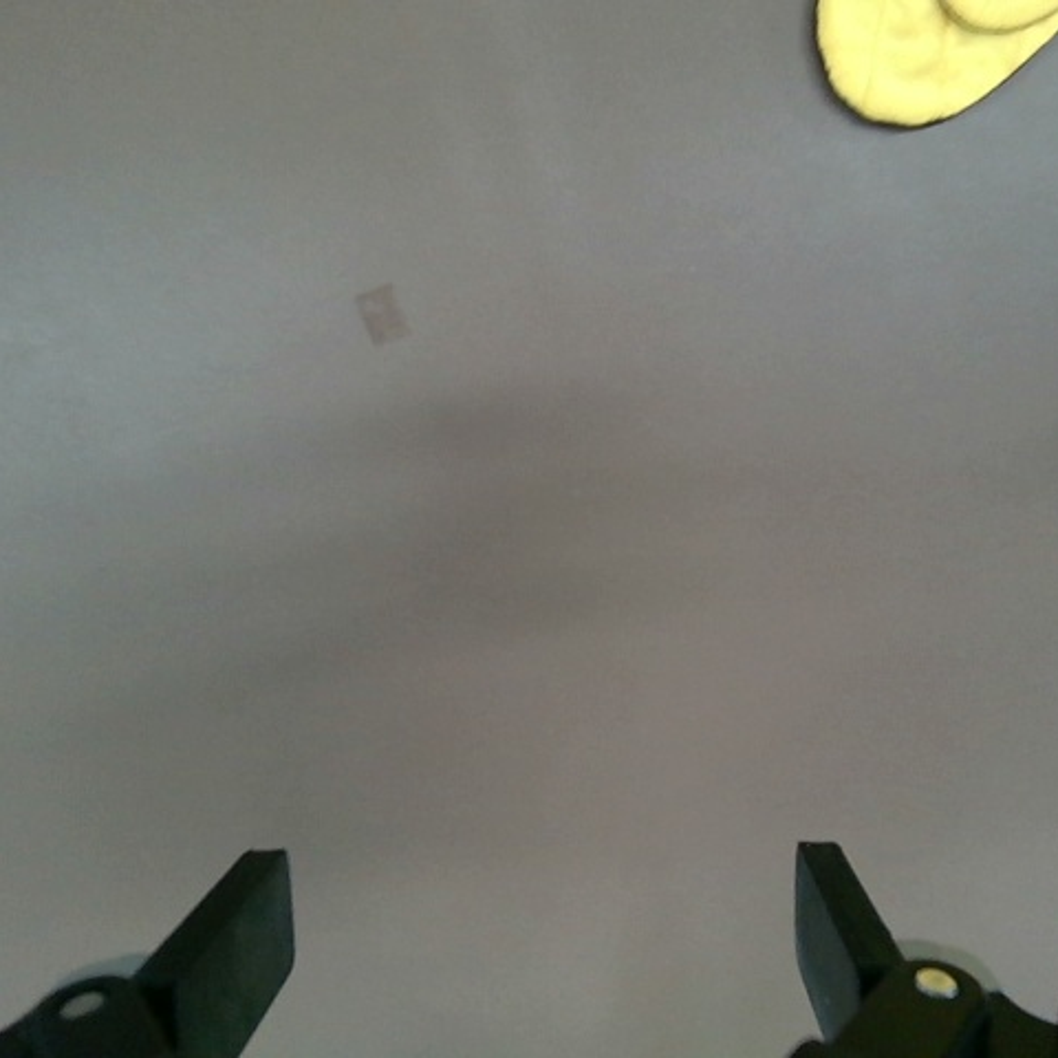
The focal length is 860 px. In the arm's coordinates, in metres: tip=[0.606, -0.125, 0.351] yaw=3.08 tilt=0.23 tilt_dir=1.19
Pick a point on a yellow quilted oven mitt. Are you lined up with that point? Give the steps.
Yellow quilted oven mitt: pixel (911, 65)
Spot straight below the gripper: (628, 458)
Gap right in the picture: about 0.142 m
Gap up in the picture: about 0.201 m
Picture right, in the arm's axes = (cos(yaw), sin(yaw)) = (cos(3.08), sin(3.08)) = (-0.998, 0.062)
Picture up, in the arm's axes = (-sin(yaw), cos(yaw)) = (-0.062, -0.998)
Move = gap right * picture right + gap up * picture up = 0.142 * (-0.998, 0.062) + 0.201 * (-0.062, -0.998) = (-0.154, -0.192) m
New position = tip + move = (0.606, -0.125) + (-0.154, -0.192) = (0.452, -0.317) m
Length of the move = sqrt((-0.154)^2 + (-0.192)^2) = 0.246 m
Lined up (within 0.02 m)? 0.246 >= 0.02, so no
